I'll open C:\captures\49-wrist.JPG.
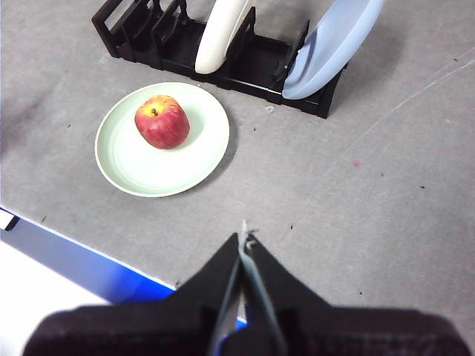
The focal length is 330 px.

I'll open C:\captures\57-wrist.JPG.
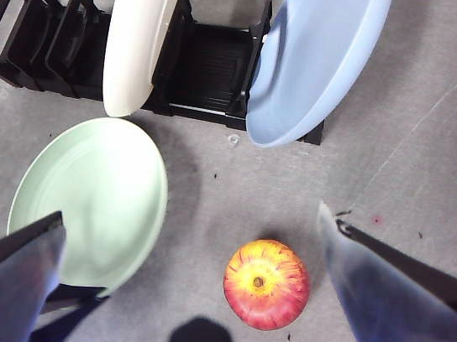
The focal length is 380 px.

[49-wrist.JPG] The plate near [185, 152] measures 20 centimeters across.
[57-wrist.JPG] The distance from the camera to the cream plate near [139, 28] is 28 centimeters.
